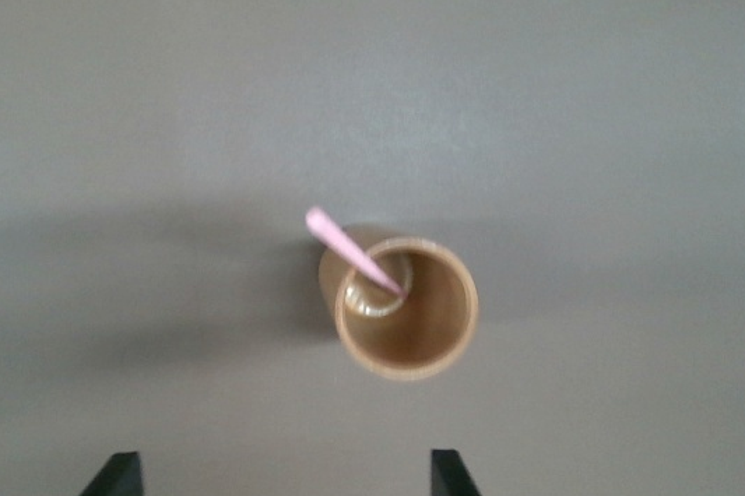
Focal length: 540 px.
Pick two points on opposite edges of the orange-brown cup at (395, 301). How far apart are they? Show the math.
Real size: about 8.6 cm
Edges: (378, 374), (412, 237)
Size in the image = sqrt((412 - 378)^2 + (374 - 237)^2) = 141 px
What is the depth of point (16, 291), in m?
0.408
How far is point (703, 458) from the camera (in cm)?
47.0
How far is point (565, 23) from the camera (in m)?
0.405
